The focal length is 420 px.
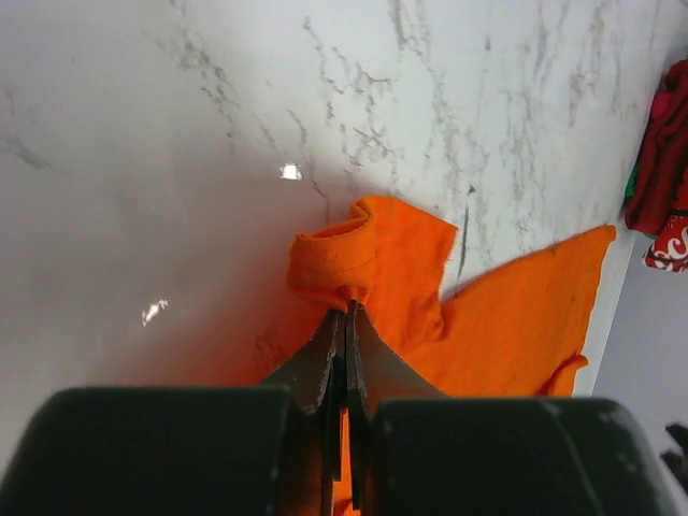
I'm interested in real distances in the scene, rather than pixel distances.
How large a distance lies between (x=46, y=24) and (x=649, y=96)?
1.953ft

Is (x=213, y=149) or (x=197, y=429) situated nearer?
(x=197, y=429)

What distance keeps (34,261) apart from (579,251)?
0.48m

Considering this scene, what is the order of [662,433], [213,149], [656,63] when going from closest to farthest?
[213,149]
[656,63]
[662,433]

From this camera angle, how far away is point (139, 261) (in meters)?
0.14

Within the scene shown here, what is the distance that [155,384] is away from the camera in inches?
5.99

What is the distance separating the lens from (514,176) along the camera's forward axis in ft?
1.00

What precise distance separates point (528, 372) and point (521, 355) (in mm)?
42

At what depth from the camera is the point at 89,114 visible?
11.6 centimetres

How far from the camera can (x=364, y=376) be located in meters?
0.08

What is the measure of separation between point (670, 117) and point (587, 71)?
0.23 m

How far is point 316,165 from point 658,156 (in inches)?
20.69

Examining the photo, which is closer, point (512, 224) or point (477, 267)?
point (477, 267)

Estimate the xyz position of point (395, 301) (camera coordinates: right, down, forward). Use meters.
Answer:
(0.025, 0.023, 0.235)

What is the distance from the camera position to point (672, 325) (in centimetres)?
69.0

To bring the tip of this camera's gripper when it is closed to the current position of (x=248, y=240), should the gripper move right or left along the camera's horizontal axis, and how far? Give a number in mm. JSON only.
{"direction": "left", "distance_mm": 38}

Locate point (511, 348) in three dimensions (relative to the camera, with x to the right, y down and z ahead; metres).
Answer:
(0.147, 0.081, 0.384)

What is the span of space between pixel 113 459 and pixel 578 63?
1.312 feet

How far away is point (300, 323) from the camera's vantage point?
19.5 cm

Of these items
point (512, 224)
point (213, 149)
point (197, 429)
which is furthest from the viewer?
point (512, 224)

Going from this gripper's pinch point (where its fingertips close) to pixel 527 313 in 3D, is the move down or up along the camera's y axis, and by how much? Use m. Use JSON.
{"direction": "down", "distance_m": 0.031}

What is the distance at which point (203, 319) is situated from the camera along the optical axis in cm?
15.9

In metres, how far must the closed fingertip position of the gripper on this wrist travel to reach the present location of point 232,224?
0.05

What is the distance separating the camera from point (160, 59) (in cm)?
12.5

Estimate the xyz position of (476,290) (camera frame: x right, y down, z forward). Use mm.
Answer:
(91, 22, 303)

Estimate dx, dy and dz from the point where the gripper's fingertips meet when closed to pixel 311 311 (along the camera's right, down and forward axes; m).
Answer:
(-0.017, 0.005, 0.049)

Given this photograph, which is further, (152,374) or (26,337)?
(152,374)
